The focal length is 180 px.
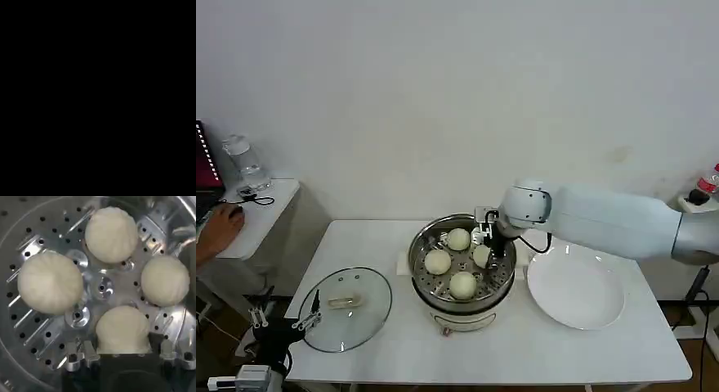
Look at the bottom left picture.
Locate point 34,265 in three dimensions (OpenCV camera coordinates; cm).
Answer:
(-6.8, -3.1, 20.2)

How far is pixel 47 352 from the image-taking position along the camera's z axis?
0.744ft

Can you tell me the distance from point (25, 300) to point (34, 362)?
0.079m

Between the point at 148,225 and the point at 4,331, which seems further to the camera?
the point at 148,225

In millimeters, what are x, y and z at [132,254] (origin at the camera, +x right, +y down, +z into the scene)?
(55, -61, 272)

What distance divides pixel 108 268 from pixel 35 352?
148 mm

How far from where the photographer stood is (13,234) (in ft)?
0.777

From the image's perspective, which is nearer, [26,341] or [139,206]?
[26,341]

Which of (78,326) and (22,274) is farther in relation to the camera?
(78,326)

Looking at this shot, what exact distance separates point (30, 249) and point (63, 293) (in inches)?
3.34

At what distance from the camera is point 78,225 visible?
26.2cm

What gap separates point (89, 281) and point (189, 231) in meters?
0.160

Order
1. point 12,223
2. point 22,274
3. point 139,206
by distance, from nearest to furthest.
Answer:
1. point 22,274
2. point 12,223
3. point 139,206

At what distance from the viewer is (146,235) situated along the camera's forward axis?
0.278m

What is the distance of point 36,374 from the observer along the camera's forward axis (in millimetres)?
217

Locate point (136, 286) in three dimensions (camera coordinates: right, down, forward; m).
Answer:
(0.060, -0.012, 0.267)

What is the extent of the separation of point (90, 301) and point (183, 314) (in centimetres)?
14.2

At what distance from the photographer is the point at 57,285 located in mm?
201

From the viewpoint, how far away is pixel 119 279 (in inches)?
10.36

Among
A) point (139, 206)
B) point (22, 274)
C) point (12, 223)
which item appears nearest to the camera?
point (22, 274)

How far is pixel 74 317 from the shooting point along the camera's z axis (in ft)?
0.792

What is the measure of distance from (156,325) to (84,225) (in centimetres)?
18.6

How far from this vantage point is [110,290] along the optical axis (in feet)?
0.847
